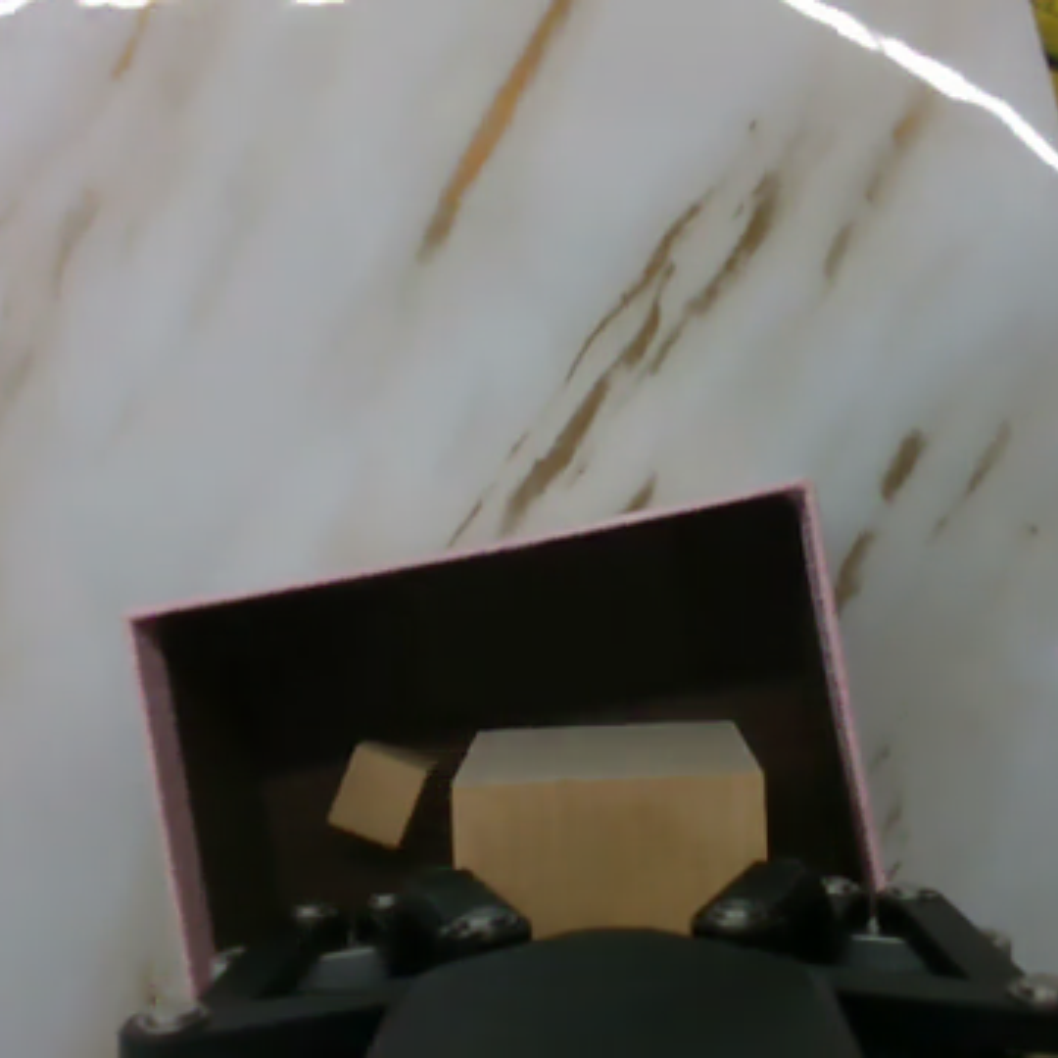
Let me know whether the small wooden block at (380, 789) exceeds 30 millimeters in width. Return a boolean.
false
